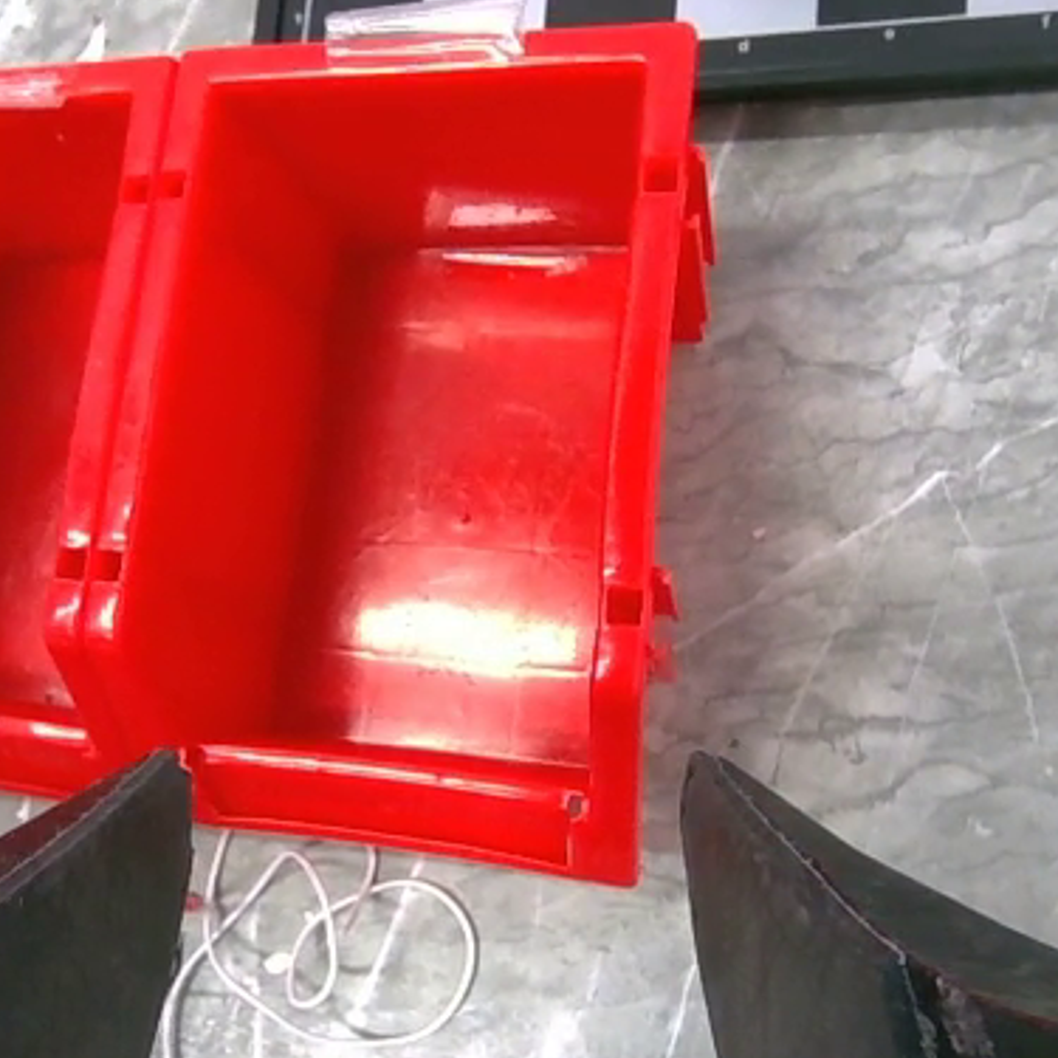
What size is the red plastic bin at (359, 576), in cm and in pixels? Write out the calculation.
Physical span ~ 17.5 cm
Opposite edges: (334, 833), (422, 71)
Apparent span = sqrt((422 - 334)**2 + (833 - 71)**2) = 767 px
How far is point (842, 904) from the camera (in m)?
0.091
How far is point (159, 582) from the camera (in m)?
0.246
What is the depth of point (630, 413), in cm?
21.5
